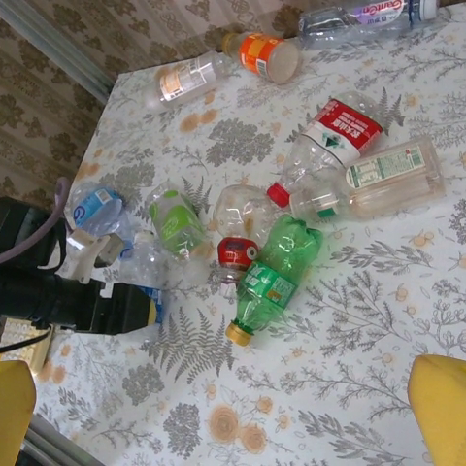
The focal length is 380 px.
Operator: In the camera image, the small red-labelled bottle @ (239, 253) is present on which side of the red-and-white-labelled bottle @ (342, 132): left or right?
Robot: left
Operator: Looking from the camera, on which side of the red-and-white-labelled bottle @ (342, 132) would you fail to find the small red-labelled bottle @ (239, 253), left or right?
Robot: right
